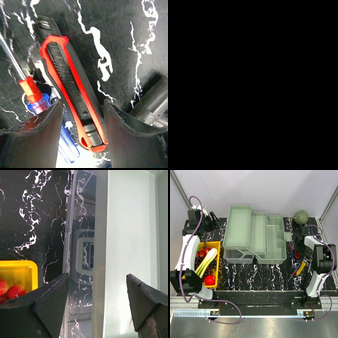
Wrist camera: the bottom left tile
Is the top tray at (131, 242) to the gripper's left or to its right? right
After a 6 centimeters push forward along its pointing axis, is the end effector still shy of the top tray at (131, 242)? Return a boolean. true
